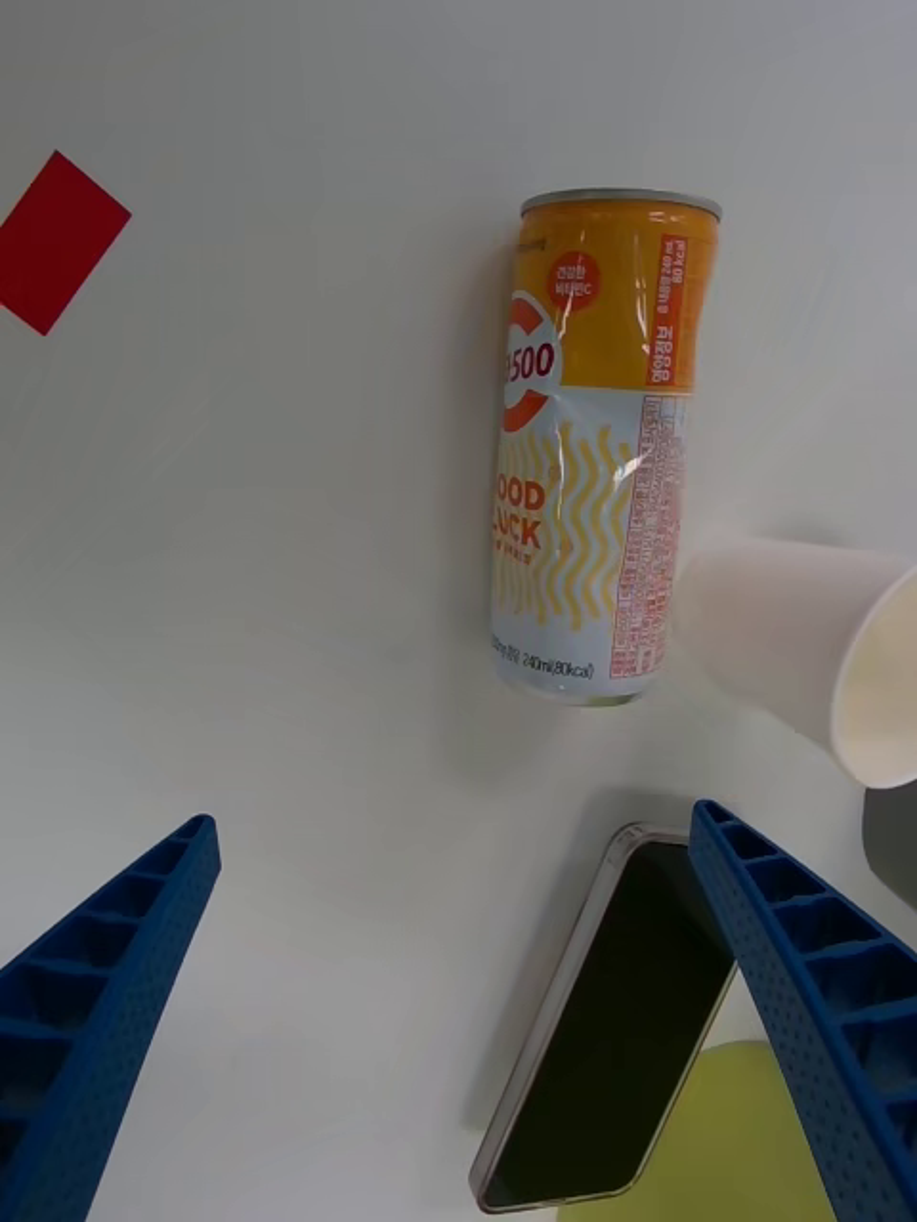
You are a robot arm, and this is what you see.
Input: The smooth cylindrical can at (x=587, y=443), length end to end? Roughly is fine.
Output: About 13 centimeters.
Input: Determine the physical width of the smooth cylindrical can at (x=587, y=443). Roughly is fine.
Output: About 5 centimeters.
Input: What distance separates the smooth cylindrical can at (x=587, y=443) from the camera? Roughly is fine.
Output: About 19 centimeters.
